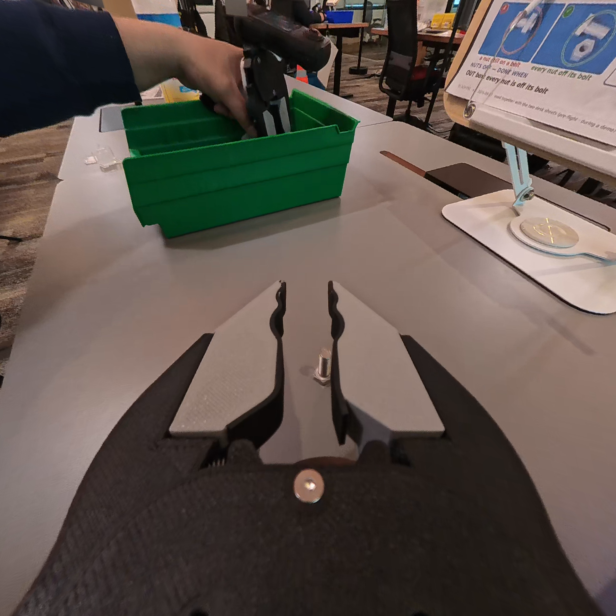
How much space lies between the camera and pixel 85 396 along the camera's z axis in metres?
0.207

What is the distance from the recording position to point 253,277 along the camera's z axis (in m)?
0.295

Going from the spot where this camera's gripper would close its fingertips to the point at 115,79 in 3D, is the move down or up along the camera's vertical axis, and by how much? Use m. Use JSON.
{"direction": "up", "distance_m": 0.235}

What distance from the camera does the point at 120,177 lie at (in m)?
0.465

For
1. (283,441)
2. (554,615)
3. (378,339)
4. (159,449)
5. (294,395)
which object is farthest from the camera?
(294,395)

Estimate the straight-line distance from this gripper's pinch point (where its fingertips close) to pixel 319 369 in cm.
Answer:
8.4

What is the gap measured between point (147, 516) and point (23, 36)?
0.410m

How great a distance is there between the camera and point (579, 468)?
0.566ft

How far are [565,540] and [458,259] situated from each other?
0.254 meters

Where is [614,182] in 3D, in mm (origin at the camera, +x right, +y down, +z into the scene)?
(235, -96, 198)

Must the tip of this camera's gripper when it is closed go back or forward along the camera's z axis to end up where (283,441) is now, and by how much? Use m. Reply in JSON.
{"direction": "forward", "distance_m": 0.032}

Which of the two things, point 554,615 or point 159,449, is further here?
point 159,449

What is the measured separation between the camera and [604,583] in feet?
0.454

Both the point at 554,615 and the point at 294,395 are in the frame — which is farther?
the point at 294,395

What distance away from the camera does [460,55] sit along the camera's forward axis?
0.957ft

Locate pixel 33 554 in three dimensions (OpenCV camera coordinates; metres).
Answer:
(-0.156, 0.141, 0.147)

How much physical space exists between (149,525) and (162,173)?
321mm

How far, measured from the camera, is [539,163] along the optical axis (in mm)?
1871

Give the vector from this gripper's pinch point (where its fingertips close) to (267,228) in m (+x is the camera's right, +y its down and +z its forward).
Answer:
(-0.056, -0.096, 0.206)

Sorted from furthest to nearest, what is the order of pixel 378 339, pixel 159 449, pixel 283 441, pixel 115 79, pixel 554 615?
pixel 115 79 → pixel 283 441 → pixel 378 339 → pixel 159 449 → pixel 554 615

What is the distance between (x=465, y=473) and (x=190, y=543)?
5.5cm

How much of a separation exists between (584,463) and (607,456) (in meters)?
0.019

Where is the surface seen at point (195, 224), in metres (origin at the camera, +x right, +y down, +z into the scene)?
(-0.148, -0.110, 0.340)

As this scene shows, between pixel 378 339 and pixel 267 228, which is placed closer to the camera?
pixel 378 339

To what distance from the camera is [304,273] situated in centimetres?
29.9

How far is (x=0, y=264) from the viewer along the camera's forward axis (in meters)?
1.473

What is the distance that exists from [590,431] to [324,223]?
1.077ft
